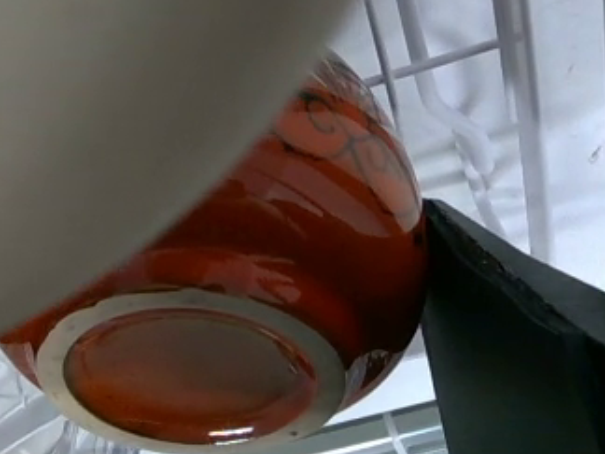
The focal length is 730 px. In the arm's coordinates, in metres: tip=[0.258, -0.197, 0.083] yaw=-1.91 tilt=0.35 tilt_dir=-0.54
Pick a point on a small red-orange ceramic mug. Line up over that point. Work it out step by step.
Small red-orange ceramic mug: at (273, 305)
Where the gripper would land: (207, 211)
Error right in the image ≈ 0.010 m
Error up in the image ≈ 0.012 m (measured in the arm's xy plane; from this camera angle, the point appears below the landing spot)
Image right, in the arm's axes = (cos(yaw), sin(yaw)) = (cos(-1.91), sin(-1.91)) = (-0.333, -0.943)
Image up, in the arm's axes = (-sin(yaw), cos(yaw)) = (0.943, -0.333)
Move = error right · image right + error up · image up = 0.010 · (-0.333, -0.943) + 0.012 · (0.943, -0.333) = (0.008, -0.013) m
Goal = tip + move = (0.258, -0.197) + (0.008, -0.013) = (0.266, -0.210) m
Length of the move = √(0.008² + (-0.013)²) = 0.015 m
Lined up before the move (within 0.02 m)? 0.015 < 0.02, so yes
